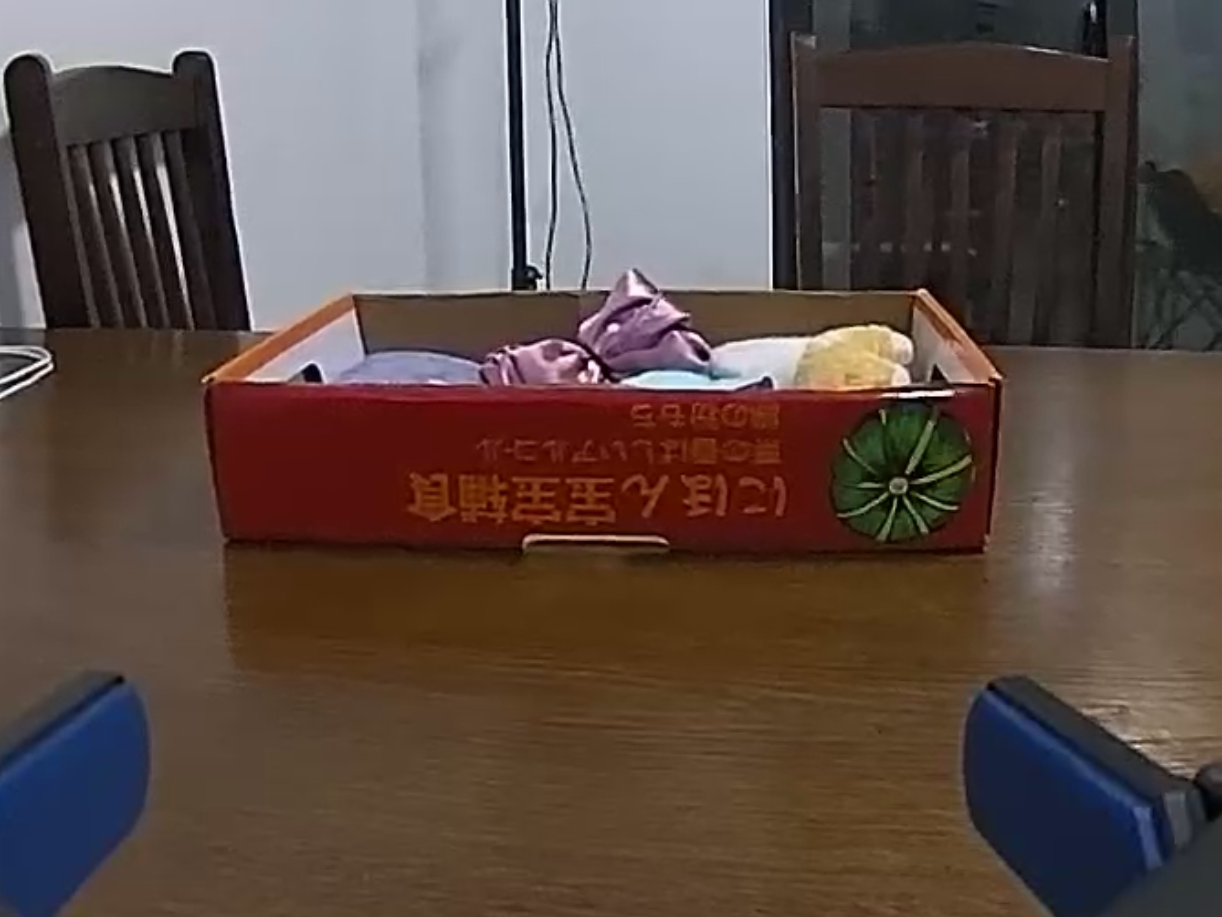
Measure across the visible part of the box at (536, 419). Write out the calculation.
True size: about 32.7 cm
Edges: (205, 416), (997, 424)
Apparent size = sqrt((997 - 205)^2 + (424 - 416)^2) = 792 px
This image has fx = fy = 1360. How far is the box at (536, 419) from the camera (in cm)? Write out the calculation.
Depth = focal length * true size / apparent size = 1360 * 32.7 / 792 = 56.2 cm
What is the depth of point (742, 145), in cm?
220.6
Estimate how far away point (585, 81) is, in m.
2.23
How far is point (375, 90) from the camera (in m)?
2.11
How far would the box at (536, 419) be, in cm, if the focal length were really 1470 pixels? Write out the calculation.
Depth = focal length * true size / apparent size = 1470 * 32.7 / 792 = 60.7 cm
